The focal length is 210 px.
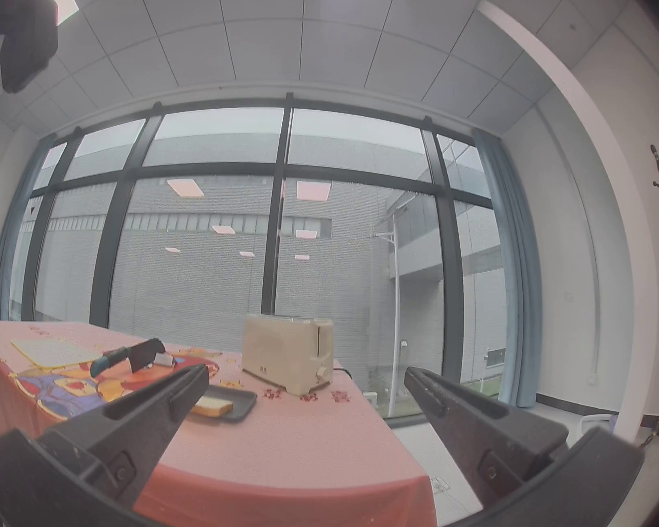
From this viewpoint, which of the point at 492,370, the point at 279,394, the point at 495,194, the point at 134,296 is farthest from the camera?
the point at 495,194

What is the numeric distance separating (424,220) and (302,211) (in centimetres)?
104.2

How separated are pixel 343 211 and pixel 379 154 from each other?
697 mm

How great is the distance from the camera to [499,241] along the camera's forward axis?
6.009 ft

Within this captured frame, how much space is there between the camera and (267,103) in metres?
1.706

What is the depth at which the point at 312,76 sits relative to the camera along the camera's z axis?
153.5cm

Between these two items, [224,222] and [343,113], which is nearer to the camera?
[224,222]

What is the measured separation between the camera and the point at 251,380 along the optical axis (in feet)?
1.443

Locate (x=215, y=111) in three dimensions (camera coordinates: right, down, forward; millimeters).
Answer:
(-1130, -1576, 1678)

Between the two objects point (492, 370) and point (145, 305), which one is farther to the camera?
point (492, 370)

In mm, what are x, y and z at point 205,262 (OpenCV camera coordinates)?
(-928, -6, 1425)

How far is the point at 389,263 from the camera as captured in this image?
63.72 inches

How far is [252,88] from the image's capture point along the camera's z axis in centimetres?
157.2

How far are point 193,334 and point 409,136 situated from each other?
2.663 metres

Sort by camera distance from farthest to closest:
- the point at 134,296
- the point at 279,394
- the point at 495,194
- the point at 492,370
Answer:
the point at 495,194, the point at 492,370, the point at 134,296, the point at 279,394

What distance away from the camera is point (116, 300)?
48.73 inches

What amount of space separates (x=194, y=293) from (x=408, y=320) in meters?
1.641

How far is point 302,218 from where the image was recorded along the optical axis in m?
1.594

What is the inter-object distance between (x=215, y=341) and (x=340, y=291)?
985 mm

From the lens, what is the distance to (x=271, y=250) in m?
1.411

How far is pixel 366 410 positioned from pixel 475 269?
6.215ft

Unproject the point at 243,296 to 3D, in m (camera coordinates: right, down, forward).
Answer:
(-0.614, 0.241, 1.416)

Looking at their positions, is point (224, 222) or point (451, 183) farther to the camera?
point (451, 183)
